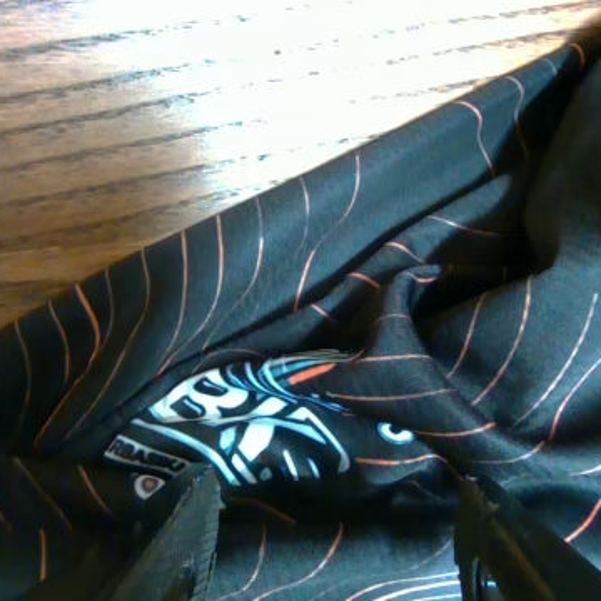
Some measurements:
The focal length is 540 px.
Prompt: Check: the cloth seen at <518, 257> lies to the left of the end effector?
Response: no

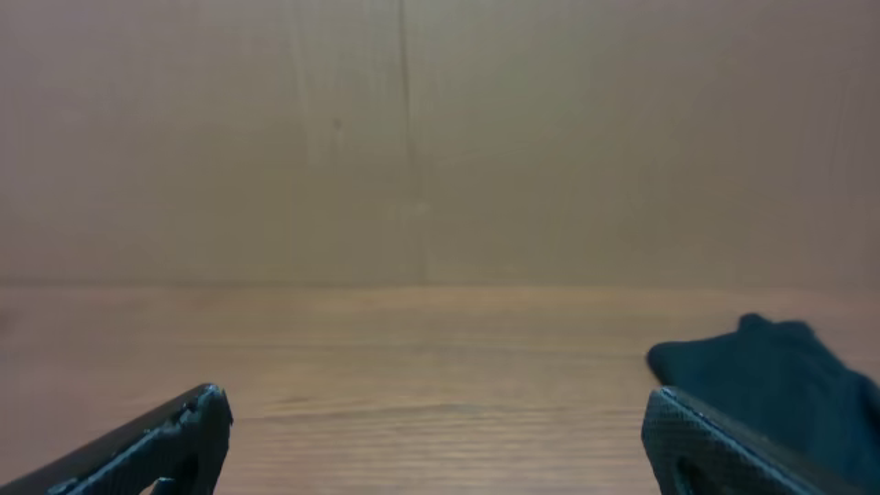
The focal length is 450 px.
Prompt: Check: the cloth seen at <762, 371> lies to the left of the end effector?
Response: no

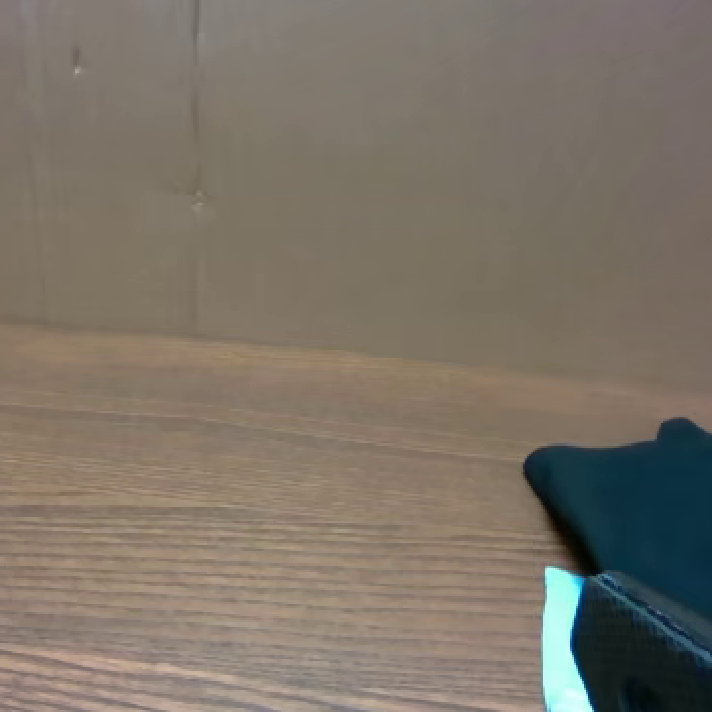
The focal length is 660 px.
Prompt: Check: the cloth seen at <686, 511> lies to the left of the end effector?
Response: no

